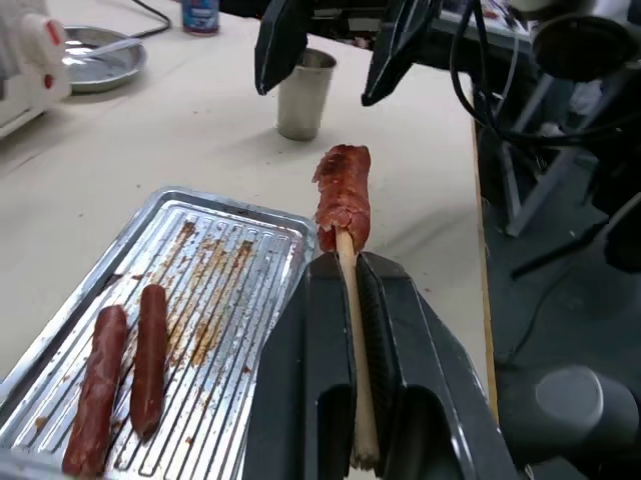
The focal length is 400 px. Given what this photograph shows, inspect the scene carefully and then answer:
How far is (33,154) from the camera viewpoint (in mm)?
357

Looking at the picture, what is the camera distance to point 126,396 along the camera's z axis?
0.215m

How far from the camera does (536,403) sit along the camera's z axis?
15.22 inches

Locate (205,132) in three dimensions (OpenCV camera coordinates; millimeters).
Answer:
(-123, -120, 434)

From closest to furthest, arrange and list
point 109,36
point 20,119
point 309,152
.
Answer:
point 20,119
point 309,152
point 109,36

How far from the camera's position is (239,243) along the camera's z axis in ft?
1.027

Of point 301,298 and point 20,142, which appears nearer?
point 301,298

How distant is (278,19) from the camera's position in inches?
7.16

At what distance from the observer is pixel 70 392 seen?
21.4cm

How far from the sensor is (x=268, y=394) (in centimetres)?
6.0

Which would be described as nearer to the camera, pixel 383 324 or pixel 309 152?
pixel 383 324

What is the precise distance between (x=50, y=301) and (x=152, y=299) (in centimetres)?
6.9

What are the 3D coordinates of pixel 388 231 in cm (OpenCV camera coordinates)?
(6.4, -0.9, 36.1)

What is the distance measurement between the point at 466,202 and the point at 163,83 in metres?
0.397

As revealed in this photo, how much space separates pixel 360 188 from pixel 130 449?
0.579 feet

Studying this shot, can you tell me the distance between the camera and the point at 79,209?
0.315 metres

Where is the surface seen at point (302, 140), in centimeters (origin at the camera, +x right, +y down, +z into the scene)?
(-1.7, -11.5, 45.1)

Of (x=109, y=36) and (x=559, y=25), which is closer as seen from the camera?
(x=559, y=25)

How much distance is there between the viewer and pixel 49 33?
323 mm

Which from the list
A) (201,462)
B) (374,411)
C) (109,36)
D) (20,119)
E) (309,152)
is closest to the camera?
(374,411)

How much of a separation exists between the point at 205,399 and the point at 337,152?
0.517 ft

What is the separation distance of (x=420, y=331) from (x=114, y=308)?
0.224m

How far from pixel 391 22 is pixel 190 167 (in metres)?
0.269
